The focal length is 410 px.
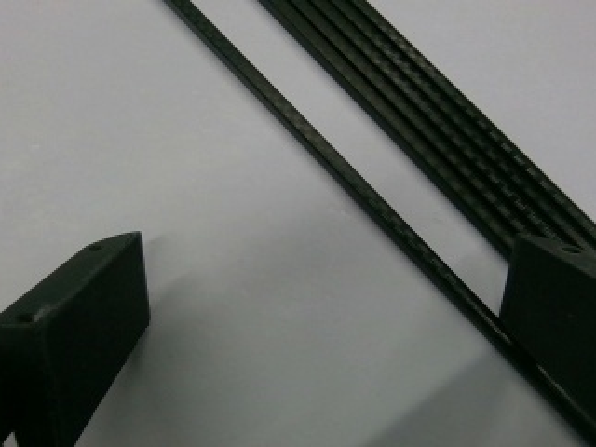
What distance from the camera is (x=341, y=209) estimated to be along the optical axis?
0.11 metres

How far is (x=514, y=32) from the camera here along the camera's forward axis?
0.14m

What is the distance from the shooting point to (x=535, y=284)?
0.265 ft

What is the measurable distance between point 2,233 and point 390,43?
0.431 feet

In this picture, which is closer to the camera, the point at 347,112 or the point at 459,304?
the point at 459,304

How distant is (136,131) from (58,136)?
0.02 metres

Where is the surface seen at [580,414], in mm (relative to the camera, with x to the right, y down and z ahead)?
(56, 38, 81)

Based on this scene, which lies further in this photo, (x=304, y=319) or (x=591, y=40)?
(x=591, y=40)

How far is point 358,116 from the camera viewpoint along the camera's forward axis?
0.13 metres

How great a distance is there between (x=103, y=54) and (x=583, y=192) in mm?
157

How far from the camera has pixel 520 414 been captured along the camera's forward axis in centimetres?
9.5

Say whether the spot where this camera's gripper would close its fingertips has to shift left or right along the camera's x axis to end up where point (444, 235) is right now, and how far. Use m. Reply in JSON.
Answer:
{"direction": "right", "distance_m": 0.033}

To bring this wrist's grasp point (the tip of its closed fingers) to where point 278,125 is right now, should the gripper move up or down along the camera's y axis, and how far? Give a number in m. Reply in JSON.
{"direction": "up", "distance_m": 0.038}

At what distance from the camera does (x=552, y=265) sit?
77 mm

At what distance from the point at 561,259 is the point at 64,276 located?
0.290ft

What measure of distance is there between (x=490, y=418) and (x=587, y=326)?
37 mm

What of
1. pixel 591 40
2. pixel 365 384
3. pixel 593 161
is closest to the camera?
pixel 365 384

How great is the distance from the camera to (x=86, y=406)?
0.07 meters

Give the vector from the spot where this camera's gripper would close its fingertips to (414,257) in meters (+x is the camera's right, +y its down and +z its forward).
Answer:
(0.024, 0.002, -0.005)

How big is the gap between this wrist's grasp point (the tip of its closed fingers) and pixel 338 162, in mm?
26

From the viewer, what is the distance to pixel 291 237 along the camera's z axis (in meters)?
0.11

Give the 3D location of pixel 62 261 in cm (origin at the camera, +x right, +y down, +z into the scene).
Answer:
(-6.3, 1.0, 10.5)

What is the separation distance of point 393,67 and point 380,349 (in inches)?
3.46

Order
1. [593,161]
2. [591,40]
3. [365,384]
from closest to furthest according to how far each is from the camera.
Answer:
[365,384] → [593,161] → [591,40]

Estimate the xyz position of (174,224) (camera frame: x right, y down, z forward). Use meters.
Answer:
(-0.034, 0.000, 0.111)

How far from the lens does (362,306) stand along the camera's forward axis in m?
0.10
